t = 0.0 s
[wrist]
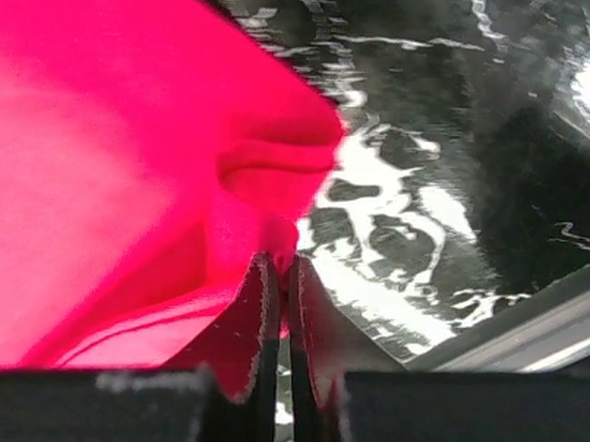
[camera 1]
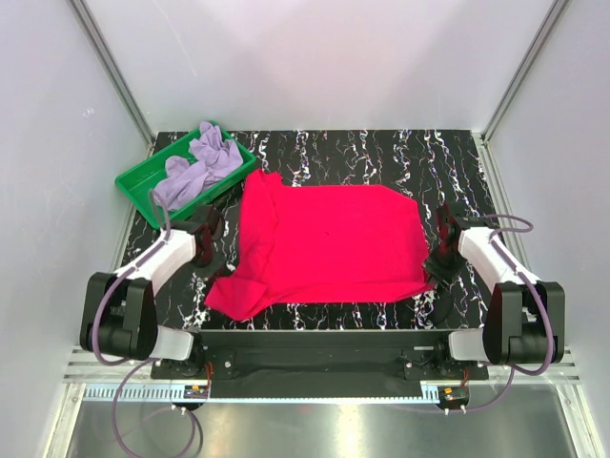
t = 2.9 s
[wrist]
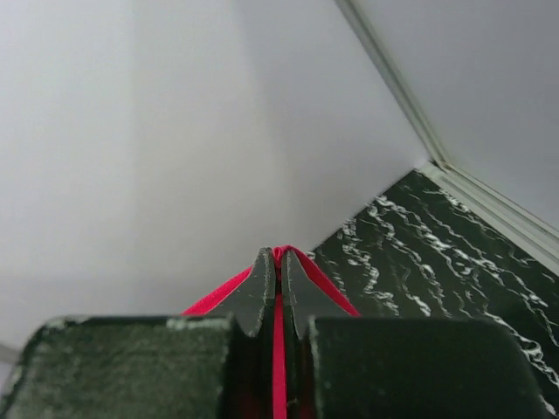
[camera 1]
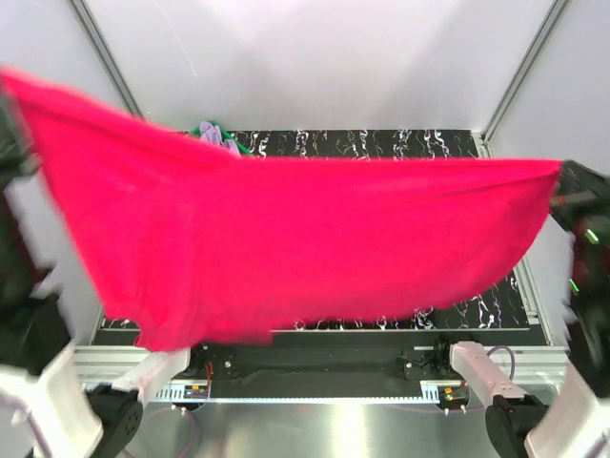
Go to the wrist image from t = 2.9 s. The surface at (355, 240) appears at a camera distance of nine hundred three millimetres.
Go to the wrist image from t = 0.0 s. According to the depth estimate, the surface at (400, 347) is two hundred forty-two millimetres from the camera.
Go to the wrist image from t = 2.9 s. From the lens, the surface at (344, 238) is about nine hundred thirty-five millimetres away.
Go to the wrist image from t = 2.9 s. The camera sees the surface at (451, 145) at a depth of seven hundred eighty-seven millimetres.
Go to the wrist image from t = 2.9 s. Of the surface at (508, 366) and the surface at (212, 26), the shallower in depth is the surface at (508, 366).
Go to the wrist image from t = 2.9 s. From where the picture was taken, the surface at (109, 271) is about eight hundred seventy-three millimetres away.
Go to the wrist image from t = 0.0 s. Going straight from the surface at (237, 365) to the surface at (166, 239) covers one hundred nine millimetres.
